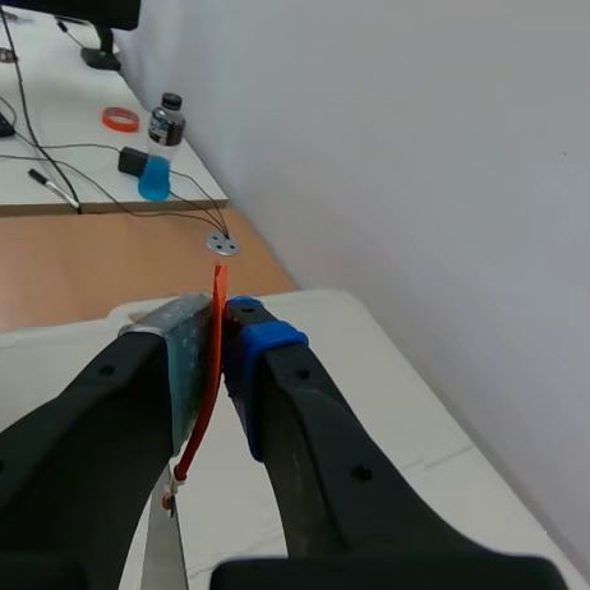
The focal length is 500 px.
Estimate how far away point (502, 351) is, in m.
0.67
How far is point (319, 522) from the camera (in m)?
0.06
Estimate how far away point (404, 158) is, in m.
0.75
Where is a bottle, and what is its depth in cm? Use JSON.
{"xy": [165, 130], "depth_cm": 95.0}
